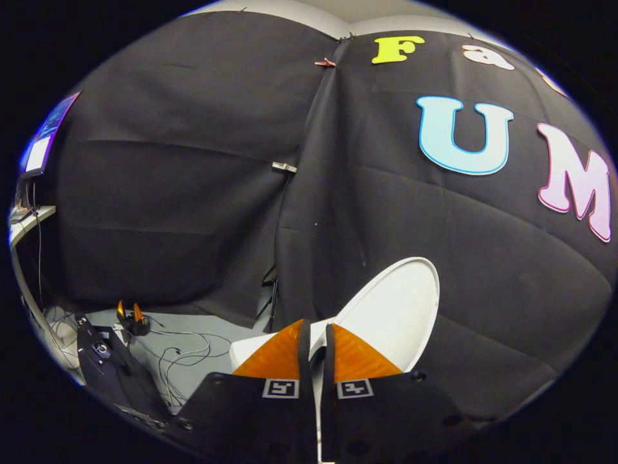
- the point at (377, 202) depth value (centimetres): 70.0
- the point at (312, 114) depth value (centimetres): 83.5
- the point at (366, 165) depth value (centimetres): 73.5
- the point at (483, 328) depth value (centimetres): 38.6
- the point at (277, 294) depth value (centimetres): 108.2
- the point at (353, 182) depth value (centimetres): 77.9
